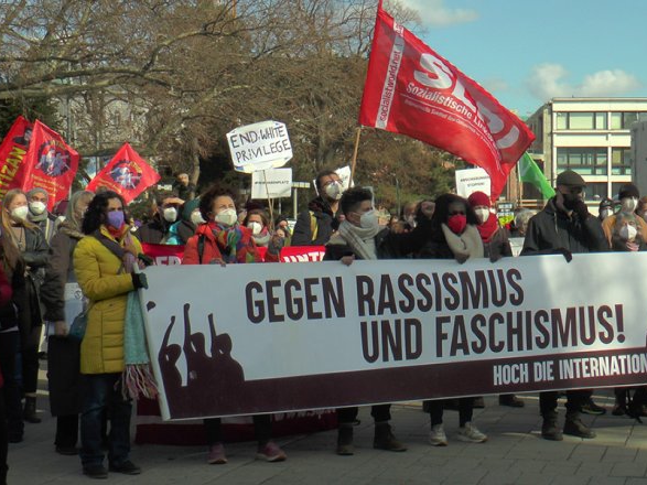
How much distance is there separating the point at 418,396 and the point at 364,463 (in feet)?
1.97

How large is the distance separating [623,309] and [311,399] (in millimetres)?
2453

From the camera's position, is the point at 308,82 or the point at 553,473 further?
the point at 308,82

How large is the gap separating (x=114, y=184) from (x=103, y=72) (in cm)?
352

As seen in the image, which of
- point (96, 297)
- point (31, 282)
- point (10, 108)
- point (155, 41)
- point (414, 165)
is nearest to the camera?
point (96, 297)

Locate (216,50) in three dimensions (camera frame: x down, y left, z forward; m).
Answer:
(-3.58, 1.99, 22.05)

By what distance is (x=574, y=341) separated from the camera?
845 cm

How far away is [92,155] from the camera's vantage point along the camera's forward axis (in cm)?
2242

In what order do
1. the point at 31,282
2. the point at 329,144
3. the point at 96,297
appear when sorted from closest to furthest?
1. the point at 96,297
2. the point at 31,282
3. the point at 329,144

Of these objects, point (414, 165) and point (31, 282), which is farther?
point (414, 165)

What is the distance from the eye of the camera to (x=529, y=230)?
9093 mm

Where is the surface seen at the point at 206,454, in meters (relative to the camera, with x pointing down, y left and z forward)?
(1.48, 0.81, 8.26)

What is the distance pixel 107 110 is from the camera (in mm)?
28267

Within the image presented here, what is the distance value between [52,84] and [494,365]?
15911 mm

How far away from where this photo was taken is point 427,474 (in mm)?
7457

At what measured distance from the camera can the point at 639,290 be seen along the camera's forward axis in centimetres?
861

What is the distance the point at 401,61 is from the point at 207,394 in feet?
14.1

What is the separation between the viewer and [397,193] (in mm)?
66077

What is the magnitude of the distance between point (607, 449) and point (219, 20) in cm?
1539

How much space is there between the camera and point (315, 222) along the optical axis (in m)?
11.7

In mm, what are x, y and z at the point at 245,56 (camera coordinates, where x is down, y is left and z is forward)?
(-3527, 1484, 22496)

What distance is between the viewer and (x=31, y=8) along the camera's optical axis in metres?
19.5

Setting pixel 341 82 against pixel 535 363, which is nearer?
pixel 535 363
